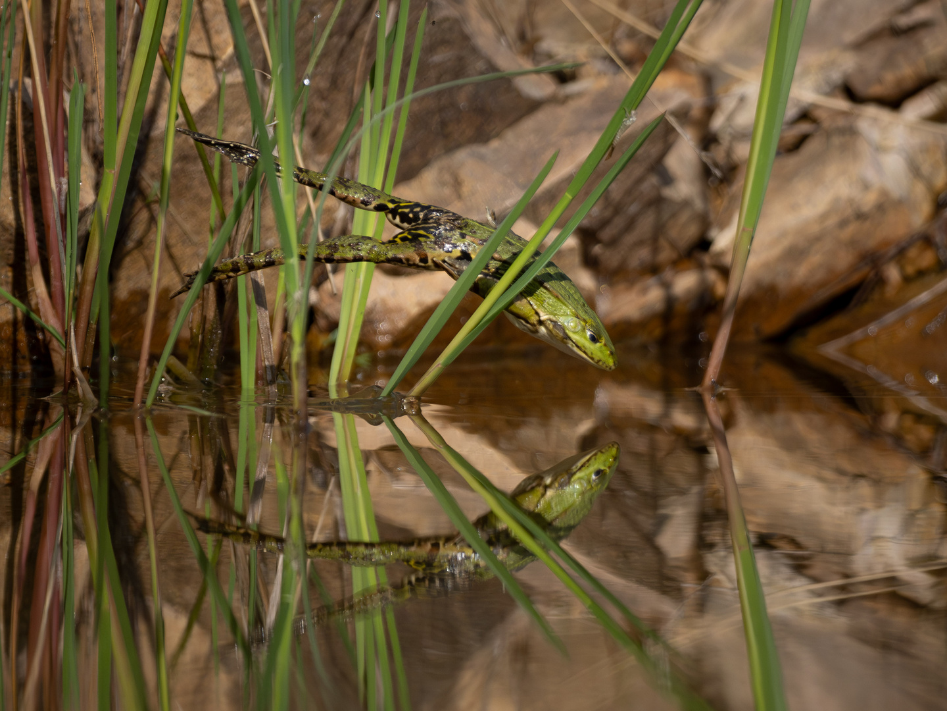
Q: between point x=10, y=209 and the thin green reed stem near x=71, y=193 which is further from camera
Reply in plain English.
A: Point x=10, y=209, by depth.
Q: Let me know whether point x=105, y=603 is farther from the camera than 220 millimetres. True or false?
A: False.
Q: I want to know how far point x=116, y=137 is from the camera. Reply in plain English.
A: Around 281 millimetres.
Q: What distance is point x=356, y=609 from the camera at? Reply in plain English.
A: Close to 173 millimetres.
